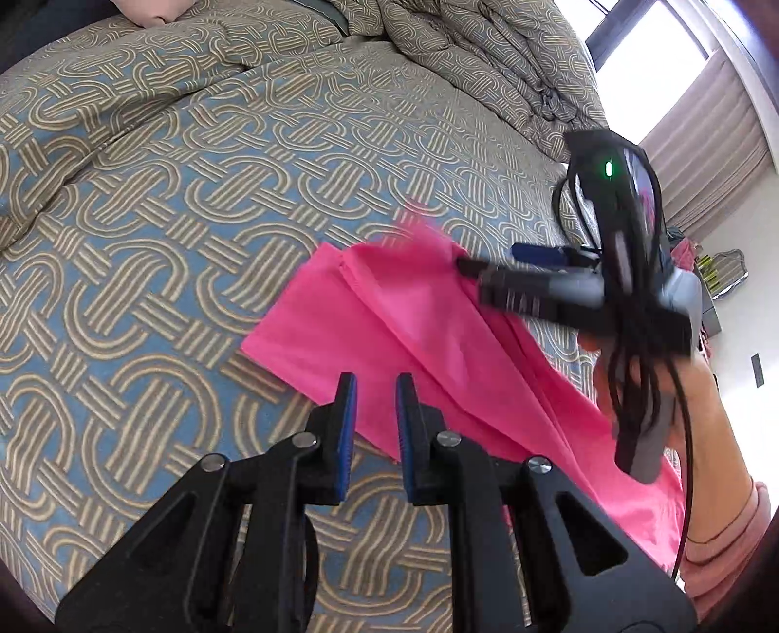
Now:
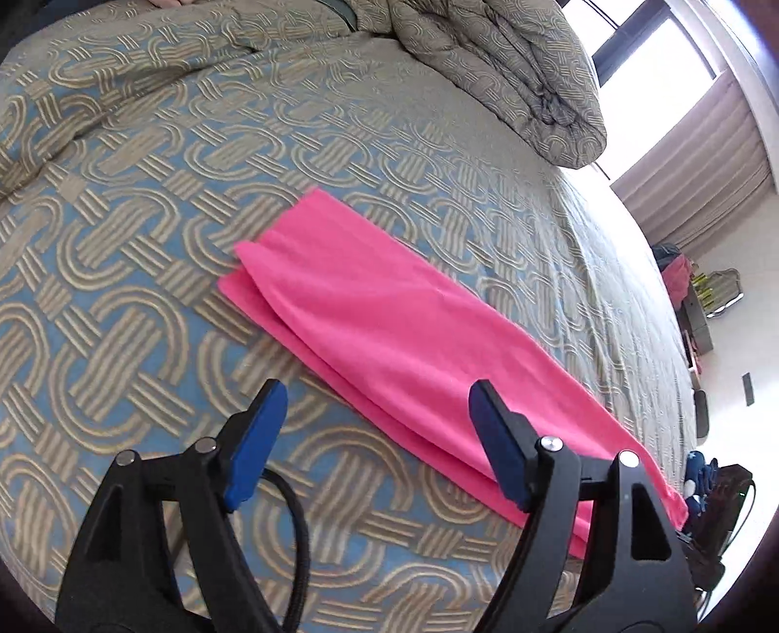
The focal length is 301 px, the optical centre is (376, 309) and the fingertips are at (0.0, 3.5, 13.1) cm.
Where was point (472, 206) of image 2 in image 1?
[483, 222]
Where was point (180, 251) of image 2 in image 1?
[195, 309]
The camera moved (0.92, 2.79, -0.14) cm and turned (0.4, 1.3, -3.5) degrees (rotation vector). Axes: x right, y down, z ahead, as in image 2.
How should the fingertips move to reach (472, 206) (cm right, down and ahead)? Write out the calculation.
Same point in image 1: (483, 222)
Lens distortion: too large to triangulate
Depth by eye: about 29.5 cm
Right of the camera: about 10.1 cm
Down from the camera: about -10.9 cm
Offset = (right, down, depth) - fingertips = (10.1, -10.9, 29.5) - (0.0, 3.5, 13.1) = (10.1, -14.4, 16.4) cm
Would the fingertips close on that exact spot? no
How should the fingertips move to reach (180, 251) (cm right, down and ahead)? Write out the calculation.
Same point in image 1: (195, 309)
Lens distortion: too large to triangulate
Depth by eye: about 14.0 cm
Right of the camera: about -10.9 cm
Down from the camera: about -3.2 cm
Offset = (right, down, depth) - fingertips = (-10.9, -3.2, 14.0) - (0.0, 3.5, 13.1) = (-10.9, -6.7, 0.9) cm
Would the fingertips close on that exact spot? no
